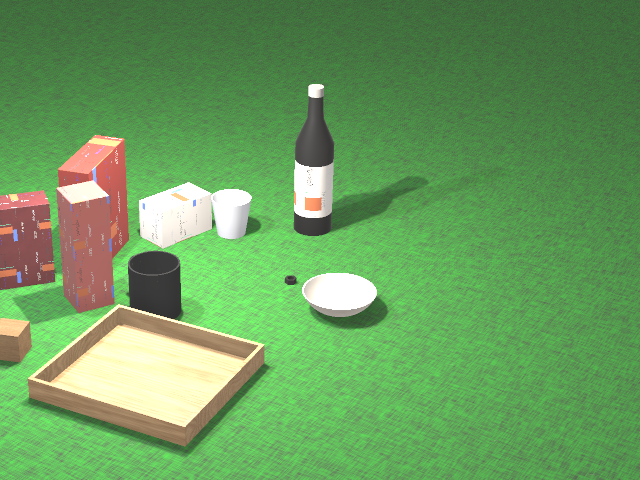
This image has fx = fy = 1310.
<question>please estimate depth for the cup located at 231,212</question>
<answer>~2.54 metres</answer>
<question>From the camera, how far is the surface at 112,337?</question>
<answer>~2.24 metres</answer>
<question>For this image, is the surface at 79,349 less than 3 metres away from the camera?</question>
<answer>Yes</answer>
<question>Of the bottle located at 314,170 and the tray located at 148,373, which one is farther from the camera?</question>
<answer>The bottle</answer>
